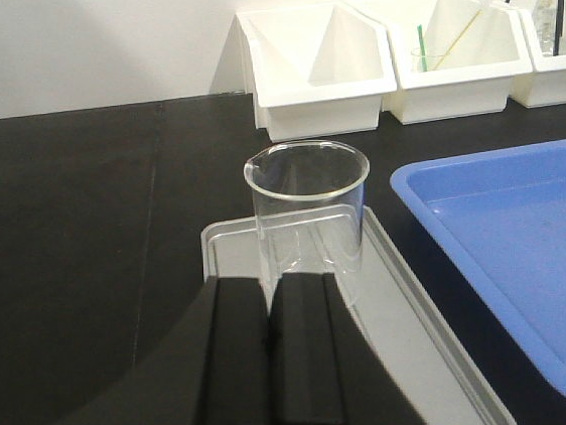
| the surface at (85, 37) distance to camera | 0.672 m. |
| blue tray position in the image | (525, 240) |
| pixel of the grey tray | (419, 344) |
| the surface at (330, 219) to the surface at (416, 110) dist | 0.336 m. |
